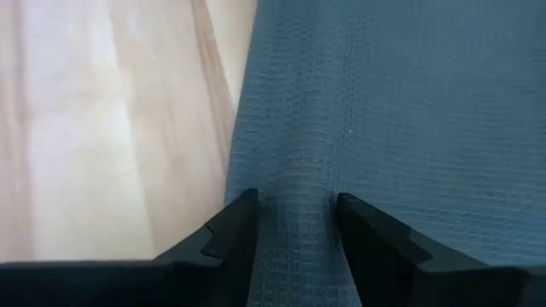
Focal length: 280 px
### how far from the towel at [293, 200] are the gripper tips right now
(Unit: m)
~0.004 m

